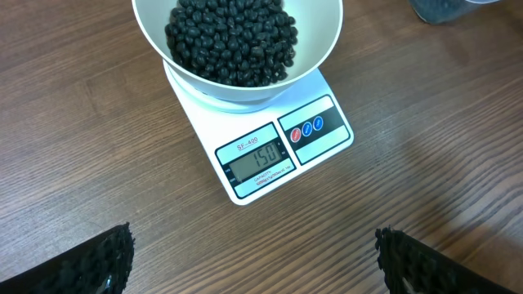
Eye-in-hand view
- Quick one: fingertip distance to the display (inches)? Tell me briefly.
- The display is 7.0 inches away.
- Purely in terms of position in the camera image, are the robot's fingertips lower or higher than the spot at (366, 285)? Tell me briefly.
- In the camera image, the robot's fingertips appear higher than the spot at (366, 285).
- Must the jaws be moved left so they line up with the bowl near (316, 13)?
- No.
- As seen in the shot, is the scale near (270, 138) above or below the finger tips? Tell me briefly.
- In the shot, the scale near (270, 138) is above the finger tips.
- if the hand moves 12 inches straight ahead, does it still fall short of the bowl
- No.
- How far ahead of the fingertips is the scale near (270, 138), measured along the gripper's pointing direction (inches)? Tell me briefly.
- Looks like 7.0 inches.
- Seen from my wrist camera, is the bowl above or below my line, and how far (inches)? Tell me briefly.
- Moving 3.0 inches up aligns it.
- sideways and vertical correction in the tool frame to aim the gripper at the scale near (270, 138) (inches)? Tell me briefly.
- You'd move 0.3 inches right and 1.6 inches down.
